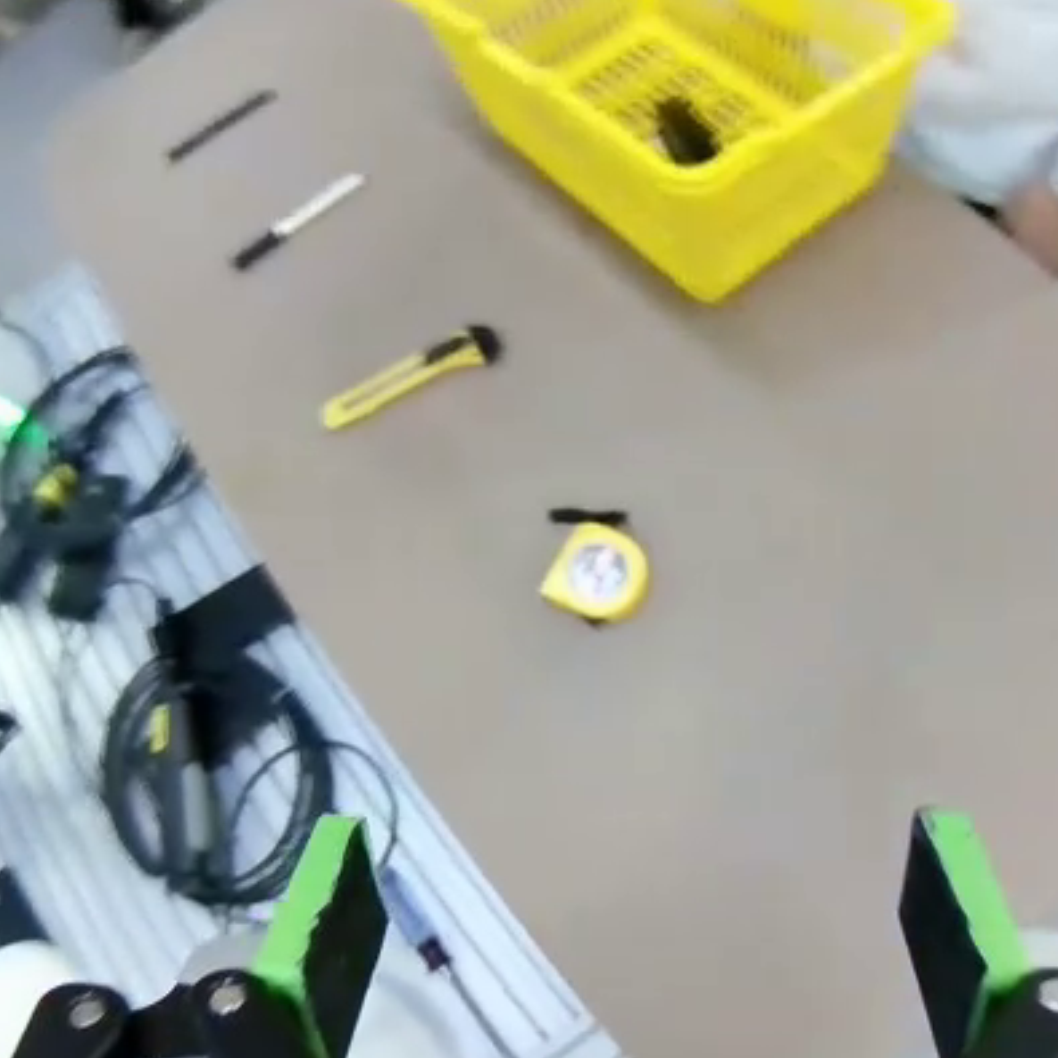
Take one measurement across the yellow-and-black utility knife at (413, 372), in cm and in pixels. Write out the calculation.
True span ~ 14.3 cm
Opposite edges: (323, 413), (497, 336)
Apparent span = sqrt((497 - 323)**2 + (413 - 336)**2) = 190 px
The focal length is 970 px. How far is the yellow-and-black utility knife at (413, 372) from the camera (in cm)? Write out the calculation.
Depth = focal length * true span / apparent span = 970 * 14.3 / 190 = 73.0 cm
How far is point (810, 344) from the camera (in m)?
0.686
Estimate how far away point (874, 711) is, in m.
0.594
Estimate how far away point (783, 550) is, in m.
0.636
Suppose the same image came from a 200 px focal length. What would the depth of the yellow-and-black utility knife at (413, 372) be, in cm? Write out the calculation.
Depth = focal length * true span / apparent span = 200 * 14.3 / 190 = 15.1 cm
